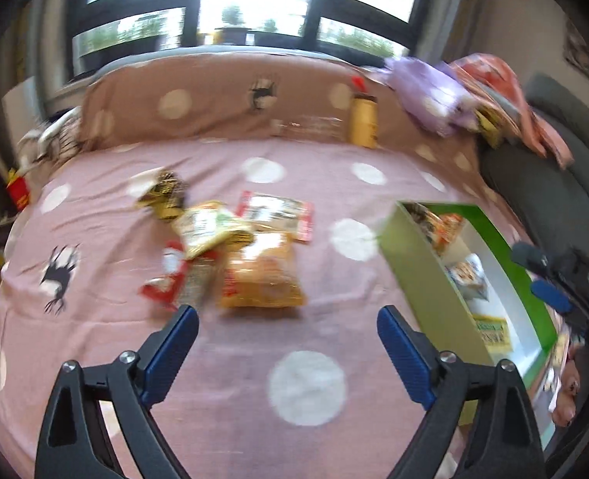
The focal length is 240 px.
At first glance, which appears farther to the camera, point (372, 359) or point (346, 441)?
point (372, 359)

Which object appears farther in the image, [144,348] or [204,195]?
[204,195]

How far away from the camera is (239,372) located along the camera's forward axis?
0.174 meters

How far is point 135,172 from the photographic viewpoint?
0.320 metres

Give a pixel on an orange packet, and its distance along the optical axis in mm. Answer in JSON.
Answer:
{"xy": [263, 276], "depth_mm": 210}

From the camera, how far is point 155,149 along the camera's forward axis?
0.378m

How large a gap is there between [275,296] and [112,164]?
386 mm

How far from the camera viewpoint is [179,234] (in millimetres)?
257

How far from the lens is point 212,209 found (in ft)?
0.866

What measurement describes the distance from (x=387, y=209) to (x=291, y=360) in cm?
27.4

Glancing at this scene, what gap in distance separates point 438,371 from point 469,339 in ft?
0.492

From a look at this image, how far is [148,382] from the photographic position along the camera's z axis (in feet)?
0.187

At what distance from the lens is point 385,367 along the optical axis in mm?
191

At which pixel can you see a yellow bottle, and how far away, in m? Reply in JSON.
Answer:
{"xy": [363, 121], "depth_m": 0.501}

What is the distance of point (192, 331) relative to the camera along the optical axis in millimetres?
98

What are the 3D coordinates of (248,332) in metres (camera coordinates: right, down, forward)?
(-0.042, 0.084, 0.201)

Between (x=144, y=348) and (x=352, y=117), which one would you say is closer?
(x=144, y=348)

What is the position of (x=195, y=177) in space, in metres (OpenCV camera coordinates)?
(-0.149, -0.094, 0.330)

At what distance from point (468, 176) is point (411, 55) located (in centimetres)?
97.1
